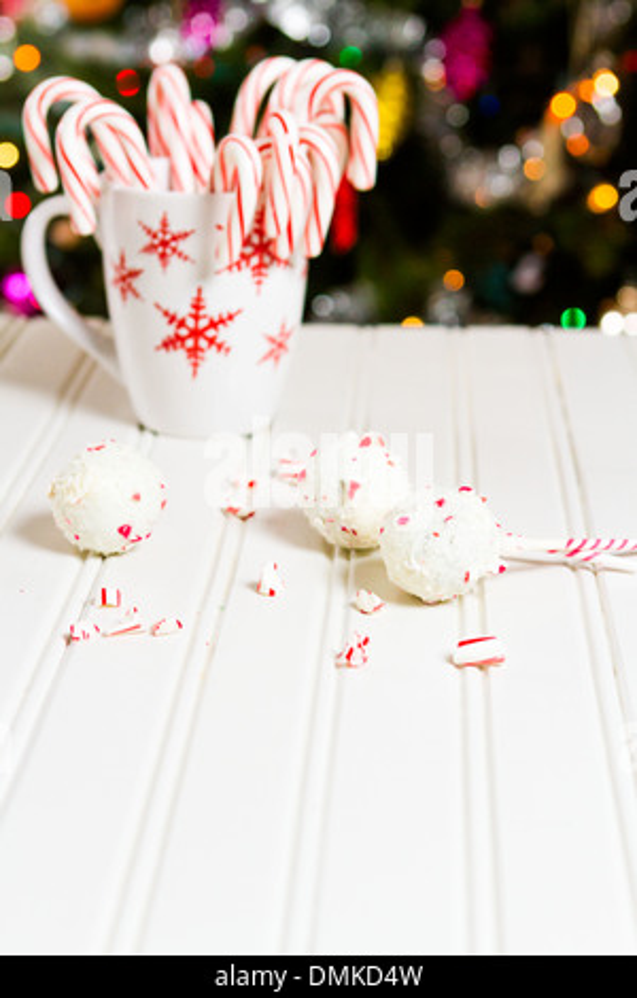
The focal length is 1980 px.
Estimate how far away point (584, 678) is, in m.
0.670
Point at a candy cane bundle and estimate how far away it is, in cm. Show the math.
Position in the image: (245, 166)
Endpoints: (28, 145), (372, 149)
Size in pixels = sqrt((372 - 28)**2 + (149 - 145)**2) = 344 px
True size ~ 14.3 cm
Distance = focal length * true size / size in pixels = 1980 * 14.3 / 344 = 82.3 cm
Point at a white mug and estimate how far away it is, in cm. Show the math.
Position in the image: (181, 308)
Endpoints: (60, 196), (277, 400)
Size in pixels = sqrt((277 - 60)**2 + (400 - 196)**2) = 298 px
True size ~ 12.5 cm
Distance = focal length * true size / size in pixels = 1980 * 12.5 / 298 = 83.1 cm
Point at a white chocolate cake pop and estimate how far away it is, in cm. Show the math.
Position in the image: (442, 544)
Endpoints: (385, 565), (497, 525)
Size in pixels = sqrt((497 - 385)**2 + (565 - 525)**2) = 119 px
True size ~ 4.3 cm
Distance = focal length * true size / size in pixels = 1980 * 4.3 / 119 = 71.5 cm
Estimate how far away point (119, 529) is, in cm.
73.4
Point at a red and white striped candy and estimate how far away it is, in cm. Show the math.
Position in the image: (111, 149)
Endpoints: (83, 234), (111, 100)
Size in pixels = sqrt((111 - 83)**2 + (234 - 100)**2) = 137 px
True size ~ 5.6 cm
Distance = focal length * true size / size in pixels = 1980 * 5.6 / 137 = 80.9 cm
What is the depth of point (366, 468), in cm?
73.9
